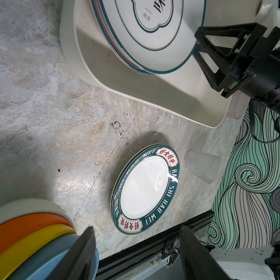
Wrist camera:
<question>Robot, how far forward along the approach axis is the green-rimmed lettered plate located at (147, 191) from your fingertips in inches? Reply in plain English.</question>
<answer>Along the gripper's pointing direction, the green-rimmed lettered plate located at (147, 191) lies ahead of the fingertips by 9.2 inches.</answer>
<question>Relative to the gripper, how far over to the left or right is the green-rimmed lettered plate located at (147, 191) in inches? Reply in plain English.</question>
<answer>The side-to-side move that centers the gripper on the green-rimmed lettered plate located at (147, 191) is 1.1 inches to the right.</answer>
